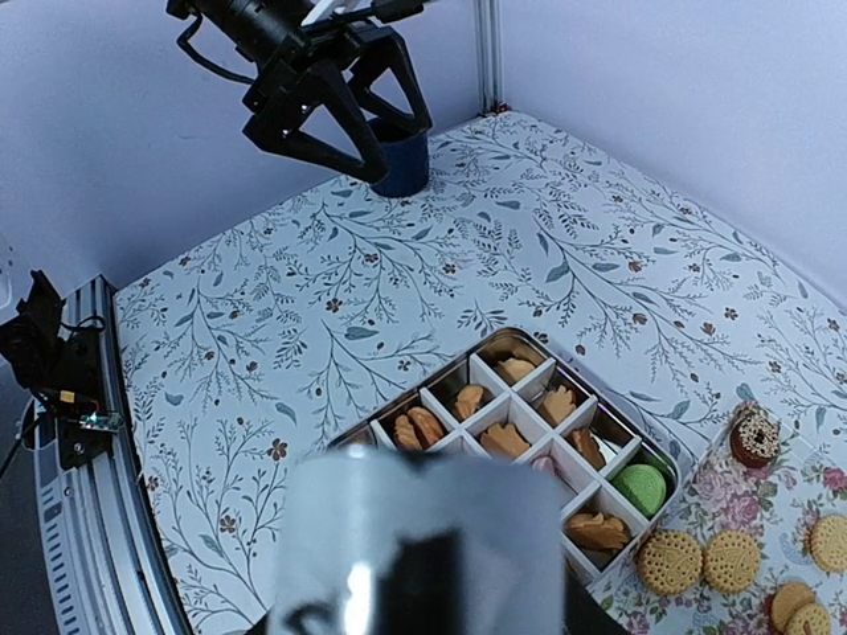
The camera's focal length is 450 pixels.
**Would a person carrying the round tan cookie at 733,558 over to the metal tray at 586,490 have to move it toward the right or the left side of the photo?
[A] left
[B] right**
A

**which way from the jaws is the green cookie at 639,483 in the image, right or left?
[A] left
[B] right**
B

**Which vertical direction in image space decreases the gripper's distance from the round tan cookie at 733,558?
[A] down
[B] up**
A

